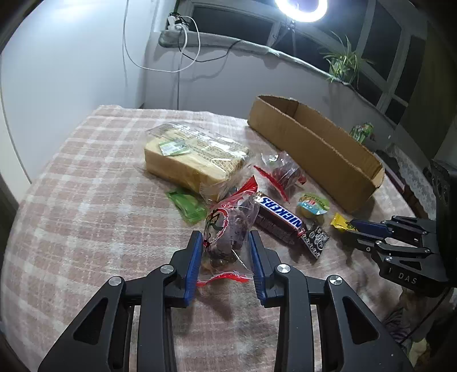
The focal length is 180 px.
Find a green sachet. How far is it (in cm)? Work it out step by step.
Pixel: (187, 205)
Opposite edges: (179, 210), (196, 197)
Apparent size = √((196 - 179)² + (210 - 197)²) = 21 px
Real size ≈ 2.0 cm
Distance from the camera = focal length · real size / apparent size = 180 · 2.0 / 21 = 17.1 cm
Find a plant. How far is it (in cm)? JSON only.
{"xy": [343, 63], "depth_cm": 49.1}
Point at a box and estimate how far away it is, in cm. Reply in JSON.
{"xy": [314, 146], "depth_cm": 21.7}
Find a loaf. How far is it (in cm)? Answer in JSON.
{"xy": [194, 160], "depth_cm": 16.3}
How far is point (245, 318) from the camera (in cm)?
10.1
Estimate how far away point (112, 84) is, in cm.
31.6
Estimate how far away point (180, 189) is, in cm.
17.2
